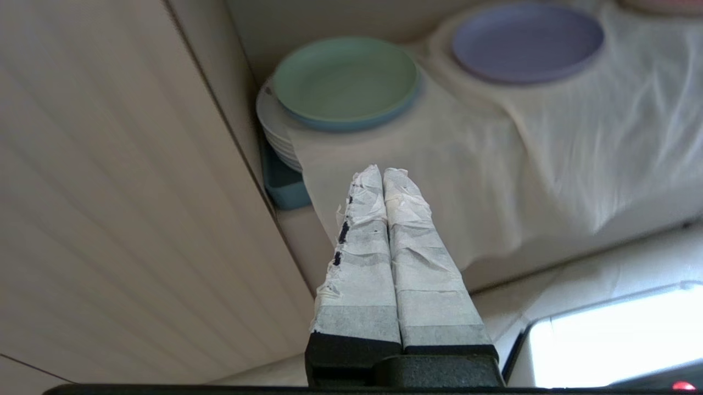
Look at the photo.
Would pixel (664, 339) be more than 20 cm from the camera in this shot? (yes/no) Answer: Yes.
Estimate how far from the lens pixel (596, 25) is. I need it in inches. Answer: Approximately 19.4 in.
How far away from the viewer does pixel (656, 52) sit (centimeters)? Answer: Approximately 47.7 cm.
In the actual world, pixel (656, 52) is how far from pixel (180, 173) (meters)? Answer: Approximately 0.612 m.
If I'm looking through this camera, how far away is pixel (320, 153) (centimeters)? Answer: Approximately 42.4 cm.
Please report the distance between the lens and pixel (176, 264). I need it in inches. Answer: Approximately 16.1 in.
